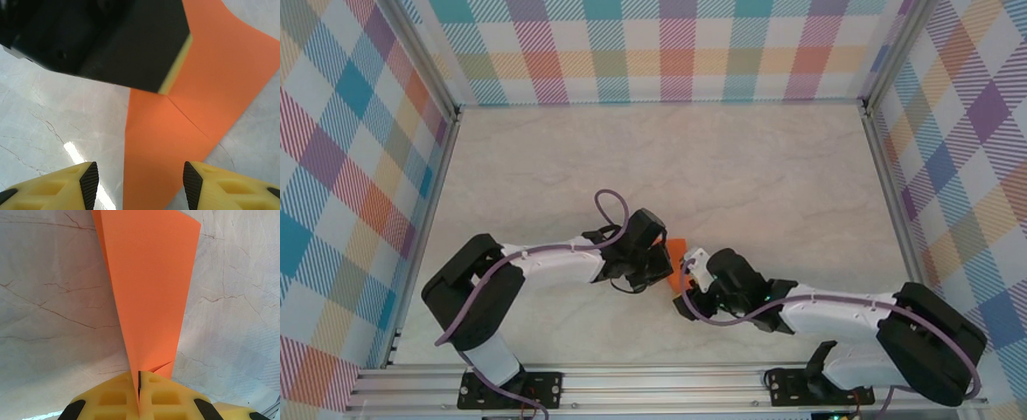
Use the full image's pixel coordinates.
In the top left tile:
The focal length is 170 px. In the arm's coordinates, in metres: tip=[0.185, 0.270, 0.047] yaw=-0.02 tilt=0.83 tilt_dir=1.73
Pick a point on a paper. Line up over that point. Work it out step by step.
Paper: pixel (184, 131)
Spot straight below the gripper: (150, 169)
Gap right in the image ~ 0.026 m
Gap up in the image ~ 0.028 m
Image right, in the arm's axes = (cos(yaw), sin(yaw)) = (cos(-0.02), sin(-0.02)) = (1.000, -0.020)
Image up, in the arm's axes = (-sin(yaw), cos(yaw)) = (0.020, 1.000)
Move = gap right * image right + gap up * image up = 0.026 * (1.000, -0.020) + 0.028 * (0.020, 1.000) = (0.027, 0.027) m
Goal = tip + move = (0.185, 0.270) + (0.027, 0.027) = (0.212, 0.297) m
Length of the move = sqrt(0.027**2 + 0.027**2) = 0.038 m
Lined up before the move (within 0.02 m)? 0.038 >= 0.02, so no
